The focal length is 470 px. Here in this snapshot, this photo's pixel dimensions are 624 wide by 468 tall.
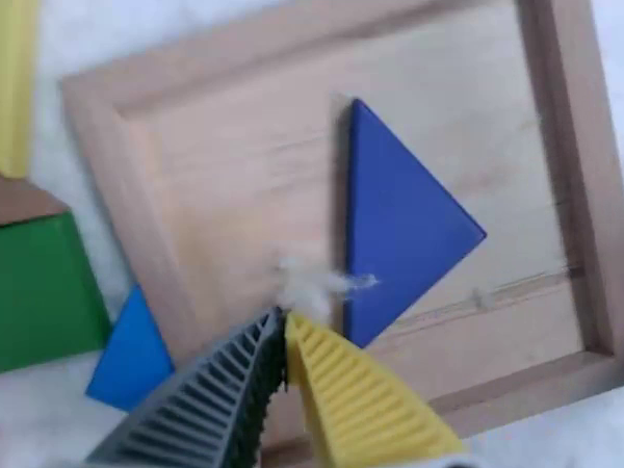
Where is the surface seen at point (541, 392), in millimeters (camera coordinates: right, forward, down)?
(64, 131, 44)

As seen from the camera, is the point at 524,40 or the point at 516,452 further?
the point at 516,452

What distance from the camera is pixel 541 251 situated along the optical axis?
0.420 ft

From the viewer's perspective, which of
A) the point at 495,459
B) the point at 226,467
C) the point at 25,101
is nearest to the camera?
the point at 226,467

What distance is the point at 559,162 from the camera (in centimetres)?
12.3

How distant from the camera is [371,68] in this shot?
11.8 centimetres

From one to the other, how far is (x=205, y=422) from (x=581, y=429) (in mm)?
117

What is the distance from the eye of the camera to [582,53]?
0.385 ft

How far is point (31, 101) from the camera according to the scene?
0.367 ft

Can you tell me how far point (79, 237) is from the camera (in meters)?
0.120

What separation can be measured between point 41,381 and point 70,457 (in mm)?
25

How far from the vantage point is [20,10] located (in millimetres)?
107

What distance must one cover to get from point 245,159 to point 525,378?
3.87 inches

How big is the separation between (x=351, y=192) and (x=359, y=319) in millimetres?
33

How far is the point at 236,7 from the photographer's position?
0.384ft

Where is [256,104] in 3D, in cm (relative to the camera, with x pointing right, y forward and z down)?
(-1.4, 11.8, -3.2)

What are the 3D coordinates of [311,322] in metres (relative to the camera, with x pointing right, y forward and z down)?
(0.000, 0.116, 0.022)

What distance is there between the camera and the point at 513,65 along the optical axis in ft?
0.392

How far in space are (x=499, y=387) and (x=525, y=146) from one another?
0.067 m

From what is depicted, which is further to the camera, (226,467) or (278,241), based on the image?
(278,241)

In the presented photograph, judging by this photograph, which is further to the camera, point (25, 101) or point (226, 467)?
point (25, 101)

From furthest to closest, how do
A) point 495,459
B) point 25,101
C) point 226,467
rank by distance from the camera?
point 495,459, point 25,101, point 226,467
